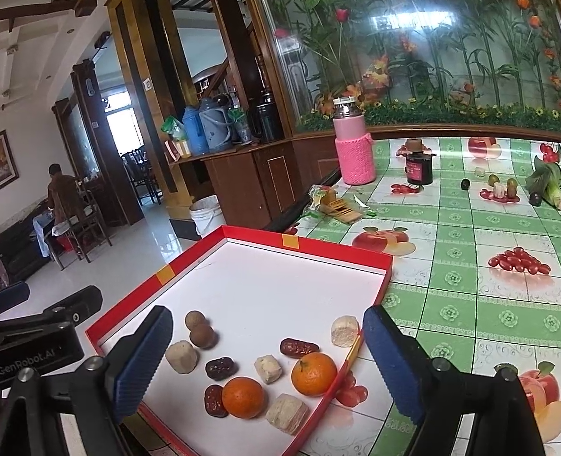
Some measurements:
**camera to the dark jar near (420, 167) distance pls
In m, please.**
0.47

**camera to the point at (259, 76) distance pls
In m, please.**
1.55

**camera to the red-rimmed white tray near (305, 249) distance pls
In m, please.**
0.34

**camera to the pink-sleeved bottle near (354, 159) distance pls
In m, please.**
0.53

